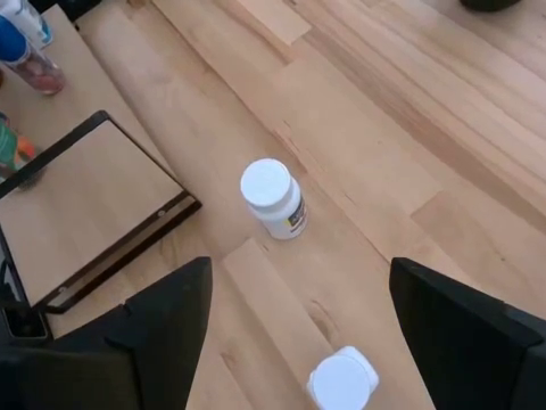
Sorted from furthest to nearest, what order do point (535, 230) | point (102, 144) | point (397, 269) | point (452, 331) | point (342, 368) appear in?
point (102, 144), point (535, 230), point (342, 368), point (397, 269), point (452, 331)

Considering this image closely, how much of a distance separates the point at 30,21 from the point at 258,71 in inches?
12.22

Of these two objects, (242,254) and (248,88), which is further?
(248,88)

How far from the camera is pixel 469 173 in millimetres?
375

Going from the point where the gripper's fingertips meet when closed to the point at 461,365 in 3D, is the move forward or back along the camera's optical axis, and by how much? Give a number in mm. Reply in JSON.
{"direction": "back", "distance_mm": 35}

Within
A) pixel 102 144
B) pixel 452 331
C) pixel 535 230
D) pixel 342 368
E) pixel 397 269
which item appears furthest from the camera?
pixel 102 144

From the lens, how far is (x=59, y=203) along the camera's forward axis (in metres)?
0.411

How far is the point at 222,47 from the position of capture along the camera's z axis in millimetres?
509

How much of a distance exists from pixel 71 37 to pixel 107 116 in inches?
13.82

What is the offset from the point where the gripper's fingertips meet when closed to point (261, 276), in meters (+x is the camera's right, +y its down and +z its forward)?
(-0.022, 0.053, 0.270)

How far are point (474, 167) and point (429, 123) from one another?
68 mm

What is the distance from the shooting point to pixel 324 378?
0.842ft

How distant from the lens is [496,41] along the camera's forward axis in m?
0.425

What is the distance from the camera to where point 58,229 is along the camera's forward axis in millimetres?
398

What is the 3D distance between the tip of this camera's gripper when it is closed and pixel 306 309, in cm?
26.2

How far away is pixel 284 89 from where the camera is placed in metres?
0.460

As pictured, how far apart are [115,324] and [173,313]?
0.039 ft

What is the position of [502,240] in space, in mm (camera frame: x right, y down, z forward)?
(213, 33, 345)

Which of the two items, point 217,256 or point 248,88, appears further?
point 248,88

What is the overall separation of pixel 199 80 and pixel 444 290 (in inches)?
18.64

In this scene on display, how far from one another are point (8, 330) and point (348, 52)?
18.99 inches

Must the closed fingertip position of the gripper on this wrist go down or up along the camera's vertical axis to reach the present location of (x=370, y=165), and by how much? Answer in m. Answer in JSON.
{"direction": "up", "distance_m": 0.062}

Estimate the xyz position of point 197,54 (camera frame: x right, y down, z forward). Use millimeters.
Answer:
(-105, -209, 514)

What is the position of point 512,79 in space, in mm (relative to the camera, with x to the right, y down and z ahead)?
(260, -136, 403)

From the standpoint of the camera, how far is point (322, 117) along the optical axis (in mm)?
434

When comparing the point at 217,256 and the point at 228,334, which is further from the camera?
the point at 217,256

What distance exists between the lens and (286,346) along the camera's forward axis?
0.348m
